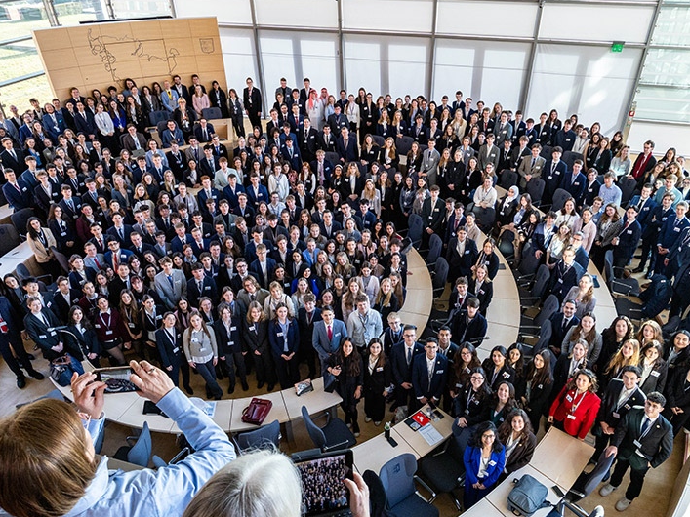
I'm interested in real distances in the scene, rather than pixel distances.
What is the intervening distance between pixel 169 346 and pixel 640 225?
846 centimetres

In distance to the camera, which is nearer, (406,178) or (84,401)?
(84,401)

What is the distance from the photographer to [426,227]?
9.69 metres

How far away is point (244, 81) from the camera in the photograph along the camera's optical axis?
17582 millimetres

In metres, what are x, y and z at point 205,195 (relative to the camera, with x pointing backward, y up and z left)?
(-9.89, 1.20, 2.63)

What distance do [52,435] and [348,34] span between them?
1546cm

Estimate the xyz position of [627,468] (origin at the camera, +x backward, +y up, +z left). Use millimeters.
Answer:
(-5816, -2575, -3468)

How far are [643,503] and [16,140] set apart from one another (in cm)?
1435

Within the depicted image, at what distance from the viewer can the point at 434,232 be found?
9444 mm

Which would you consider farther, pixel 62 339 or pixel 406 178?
pixel 406 178

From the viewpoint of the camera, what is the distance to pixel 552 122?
40.4ft

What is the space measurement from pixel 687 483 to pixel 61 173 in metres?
11.5

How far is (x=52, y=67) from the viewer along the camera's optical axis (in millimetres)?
13457

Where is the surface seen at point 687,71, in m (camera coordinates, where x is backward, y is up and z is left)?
(-12.68, 4.92, -9.08)

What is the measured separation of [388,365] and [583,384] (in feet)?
7.46

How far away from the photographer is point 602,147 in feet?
36.0

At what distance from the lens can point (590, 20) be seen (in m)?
12.7

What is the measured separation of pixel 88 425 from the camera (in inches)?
82.1

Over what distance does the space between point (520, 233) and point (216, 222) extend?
5.44 meters

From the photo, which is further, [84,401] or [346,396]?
[346,396]

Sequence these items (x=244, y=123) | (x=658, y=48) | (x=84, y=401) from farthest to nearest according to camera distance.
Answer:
(x=244, y=123) → (x=658, y=48) → (x=84, y=401)

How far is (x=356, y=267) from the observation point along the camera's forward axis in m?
8.03

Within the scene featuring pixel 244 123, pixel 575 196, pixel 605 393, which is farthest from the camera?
pixel 244 123
